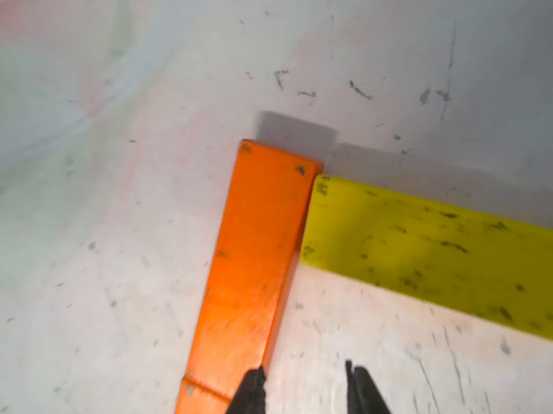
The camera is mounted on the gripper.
wrist-cam TCP alignment to the yellow block at (530, 277)	67 mm to the right, 18 mm up
